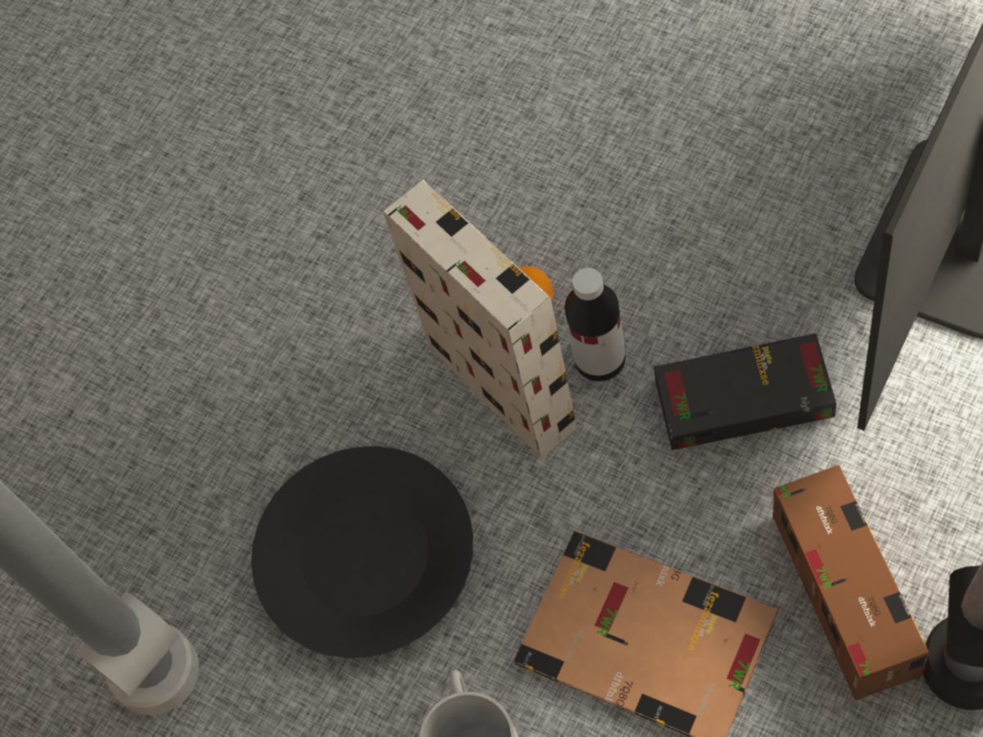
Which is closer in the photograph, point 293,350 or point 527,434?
point 527,434

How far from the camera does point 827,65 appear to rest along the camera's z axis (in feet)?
6.60

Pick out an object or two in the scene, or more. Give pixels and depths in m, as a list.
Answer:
- box (849, 583): 1.646 m
- bottle (595, 327): 1.756 m

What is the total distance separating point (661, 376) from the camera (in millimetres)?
1817

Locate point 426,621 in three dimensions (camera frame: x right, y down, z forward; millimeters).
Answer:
(-66, 256, 1746)

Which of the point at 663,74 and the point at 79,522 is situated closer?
the point at 79,522

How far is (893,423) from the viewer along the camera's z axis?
70.70 inches

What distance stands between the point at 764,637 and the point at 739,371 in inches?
11.20

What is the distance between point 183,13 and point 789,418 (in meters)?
0.94

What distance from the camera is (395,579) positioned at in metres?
1.78

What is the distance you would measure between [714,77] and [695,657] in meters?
0.71

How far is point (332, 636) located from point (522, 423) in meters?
0.29

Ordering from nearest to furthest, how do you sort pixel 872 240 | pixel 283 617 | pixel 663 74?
pixel 283 617, pixel 872 240, pixel 663 74

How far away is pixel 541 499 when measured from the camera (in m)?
1.81

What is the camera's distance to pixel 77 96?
2.14m

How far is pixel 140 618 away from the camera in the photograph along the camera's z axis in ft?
5.46

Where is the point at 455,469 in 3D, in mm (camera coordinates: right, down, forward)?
(-38, 108, 1837)

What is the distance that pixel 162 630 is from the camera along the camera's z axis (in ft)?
5.49
